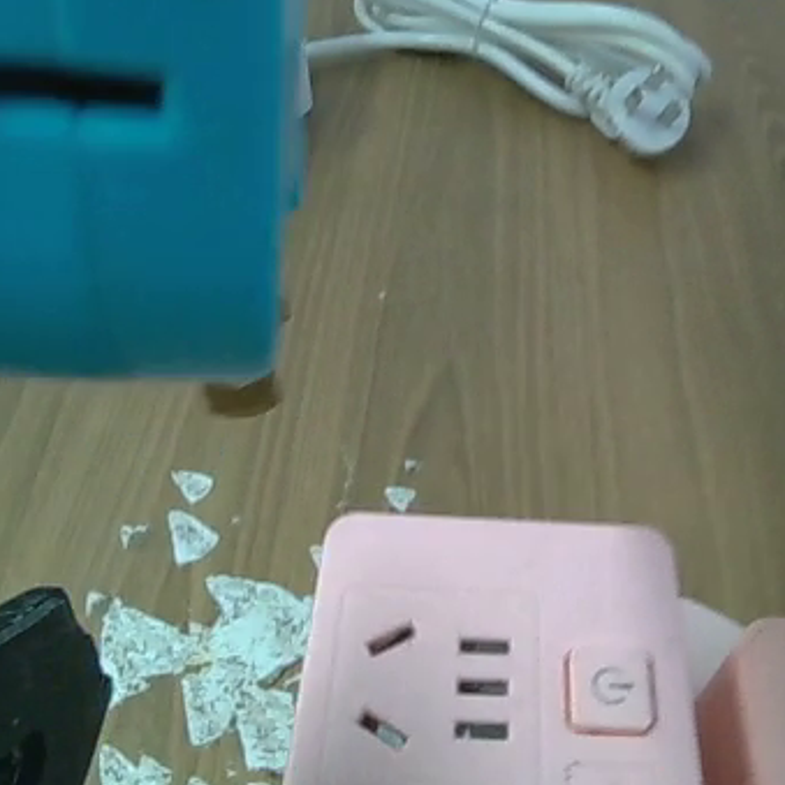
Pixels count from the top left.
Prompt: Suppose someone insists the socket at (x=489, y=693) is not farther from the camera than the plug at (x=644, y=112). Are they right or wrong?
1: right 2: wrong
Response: 1

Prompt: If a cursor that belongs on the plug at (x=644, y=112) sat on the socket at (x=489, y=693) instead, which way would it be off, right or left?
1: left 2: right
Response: 1

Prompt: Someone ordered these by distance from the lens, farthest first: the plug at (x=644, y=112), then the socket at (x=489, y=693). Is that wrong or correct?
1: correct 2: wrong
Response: 1

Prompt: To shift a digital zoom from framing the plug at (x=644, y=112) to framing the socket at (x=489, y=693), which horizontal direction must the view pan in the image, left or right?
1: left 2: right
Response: 1

